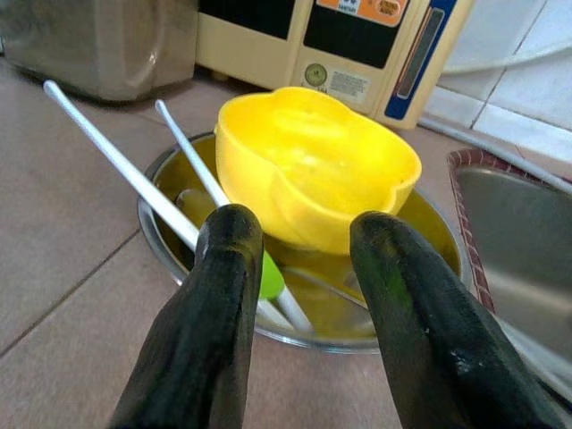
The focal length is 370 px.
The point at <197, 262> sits 7.8 cm from the camera.
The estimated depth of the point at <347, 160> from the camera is 23.4 cm.
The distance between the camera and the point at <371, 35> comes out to 28.4 cm.
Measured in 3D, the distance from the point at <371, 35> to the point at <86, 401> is 29.2 cm.
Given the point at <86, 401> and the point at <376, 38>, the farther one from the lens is the point at <376, 38>.
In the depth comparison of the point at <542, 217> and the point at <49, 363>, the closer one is the point at <49, 363>.
